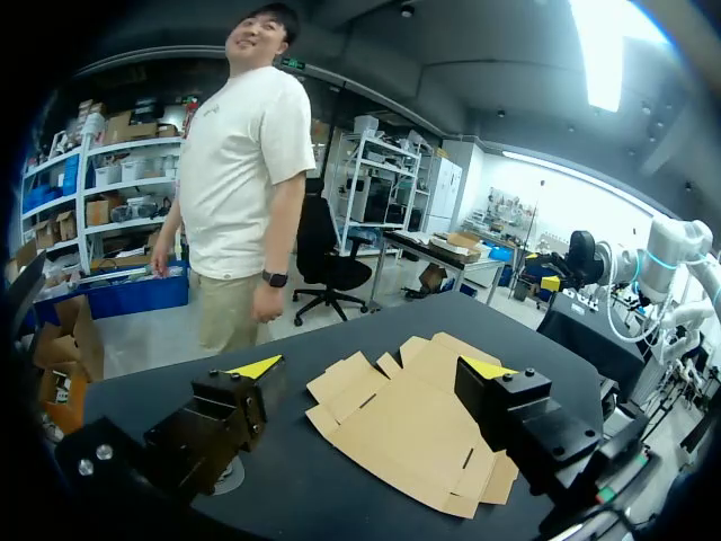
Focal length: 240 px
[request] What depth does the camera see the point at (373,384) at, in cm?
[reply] 40
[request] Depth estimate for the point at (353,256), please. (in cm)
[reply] 206
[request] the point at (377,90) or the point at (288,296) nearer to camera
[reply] point at (288,296)
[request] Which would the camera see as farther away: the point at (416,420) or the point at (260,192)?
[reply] point at (260,192)
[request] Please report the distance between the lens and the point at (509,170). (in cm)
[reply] 393
